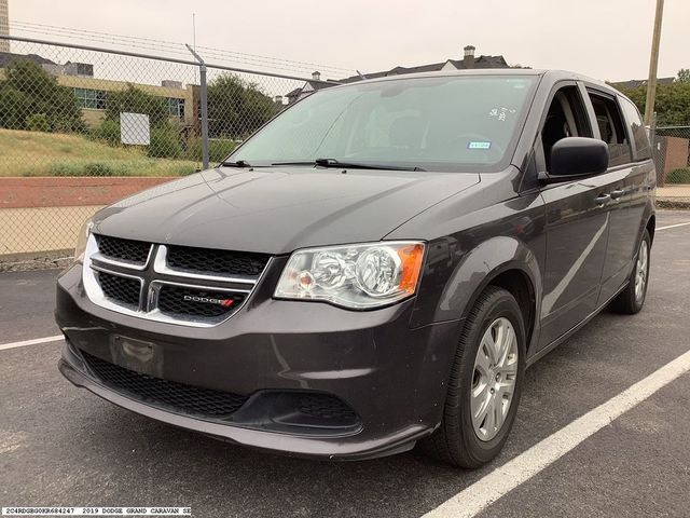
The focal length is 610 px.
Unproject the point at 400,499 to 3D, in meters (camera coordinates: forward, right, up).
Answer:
(2.38, 0.22, -0.94)

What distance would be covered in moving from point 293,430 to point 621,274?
124 inches

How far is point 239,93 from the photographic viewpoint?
857 cm

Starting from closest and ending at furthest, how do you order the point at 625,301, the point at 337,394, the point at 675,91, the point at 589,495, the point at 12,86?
the point at 337,394 → the point at 589,495 → the point at 625,301 → the point at 12,86 → the point at 675,91

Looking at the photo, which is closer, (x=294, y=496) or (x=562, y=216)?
(x=294, y=496)

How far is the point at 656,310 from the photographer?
5355 mm

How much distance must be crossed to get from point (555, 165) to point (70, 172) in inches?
351

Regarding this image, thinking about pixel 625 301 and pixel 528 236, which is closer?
pixel 528 236

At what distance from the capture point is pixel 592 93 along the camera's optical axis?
3.99m

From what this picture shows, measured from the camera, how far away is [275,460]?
2672 mm

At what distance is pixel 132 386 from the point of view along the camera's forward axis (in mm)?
2480

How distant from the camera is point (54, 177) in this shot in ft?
31.1

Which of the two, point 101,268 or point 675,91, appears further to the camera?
point 675,91

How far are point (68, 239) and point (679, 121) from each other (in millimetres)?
40395

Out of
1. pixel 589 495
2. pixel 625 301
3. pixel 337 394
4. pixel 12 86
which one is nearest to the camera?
pixel 337 394

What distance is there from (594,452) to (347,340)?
4.85 feet

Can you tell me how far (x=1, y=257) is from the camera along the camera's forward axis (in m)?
6.92

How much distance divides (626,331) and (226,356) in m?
3.64

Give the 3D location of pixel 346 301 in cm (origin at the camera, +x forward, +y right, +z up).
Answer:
(208, 1, -15)

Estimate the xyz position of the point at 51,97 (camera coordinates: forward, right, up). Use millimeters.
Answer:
(7855, -3812, 2091)

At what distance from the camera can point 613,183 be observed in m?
3.87

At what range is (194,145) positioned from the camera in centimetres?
841

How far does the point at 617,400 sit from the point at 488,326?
1.36m
